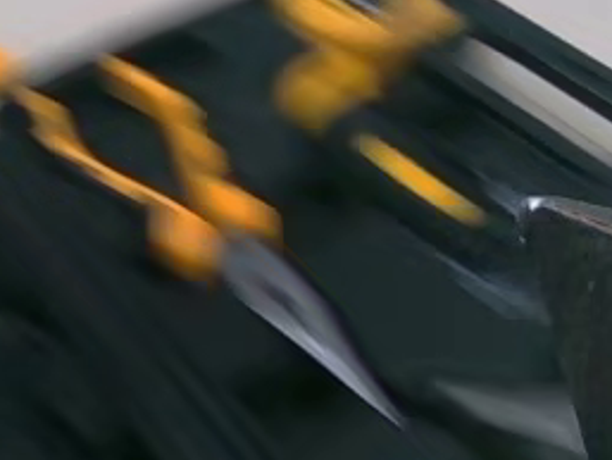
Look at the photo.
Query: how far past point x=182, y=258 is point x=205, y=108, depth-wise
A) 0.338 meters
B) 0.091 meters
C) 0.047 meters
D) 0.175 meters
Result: C)
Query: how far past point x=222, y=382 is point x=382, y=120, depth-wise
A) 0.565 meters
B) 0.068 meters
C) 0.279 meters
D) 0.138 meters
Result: B)
